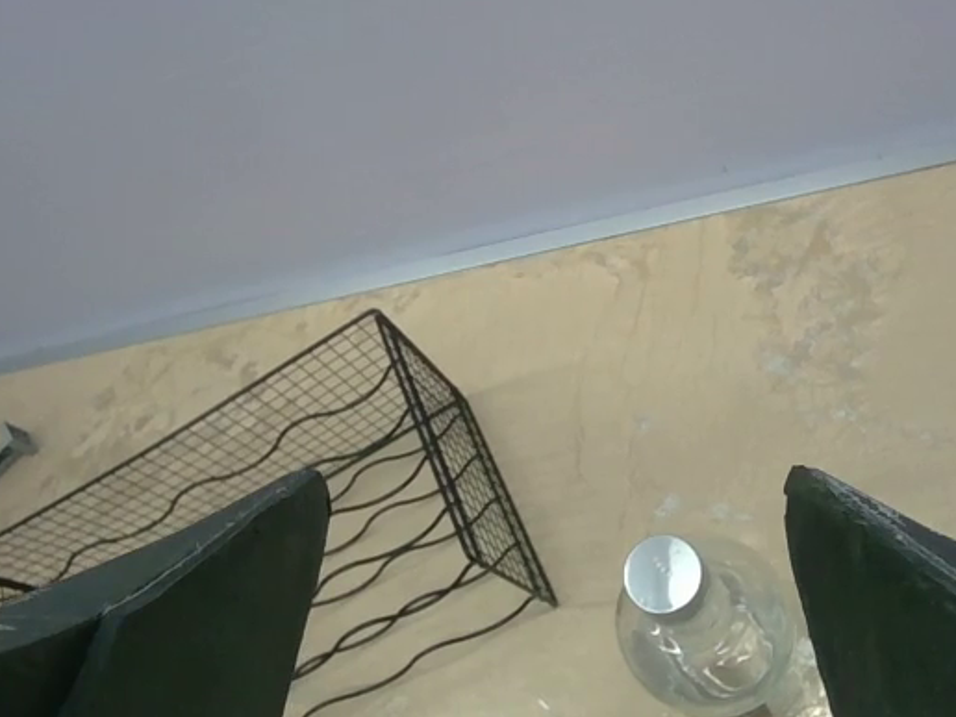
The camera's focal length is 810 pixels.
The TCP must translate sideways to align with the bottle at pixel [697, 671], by 7.0 cm to the right.
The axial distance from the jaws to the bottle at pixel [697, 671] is 8.5 cm.
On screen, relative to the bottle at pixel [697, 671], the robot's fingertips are higher.
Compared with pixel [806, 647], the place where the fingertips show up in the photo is higher.
